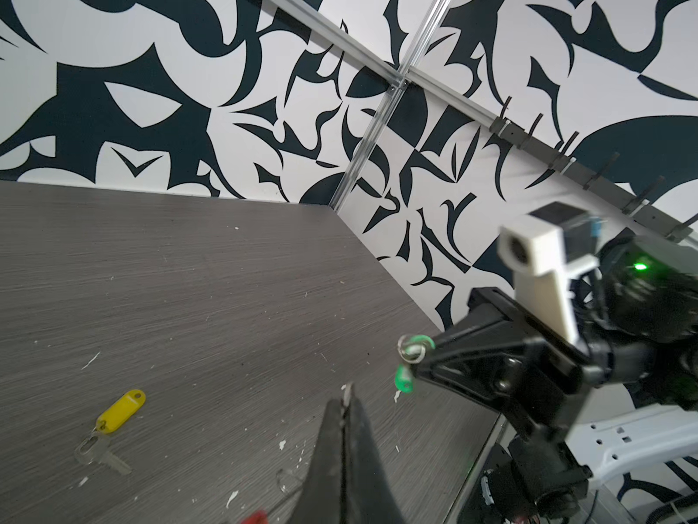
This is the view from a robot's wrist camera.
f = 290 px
| the point at (7, 477) range from camera (cm) | 24.7 |
| direct distance the point at (666, 122)–the point at (7, 477) (cm) | 99.9 |
| depth of the point at (84, 142) (cm) | 49.0 |
| the point at (240, 199) depth estimate (cm) | 74.5 |
| distance between the point at (294, 131) and the point at (84, 142) (cm) | 43.1 |
| the point at (254, 32) camera distance (cm) | 54.5 |
| depth to the point at (294, 131) (cm) | 75.2 |
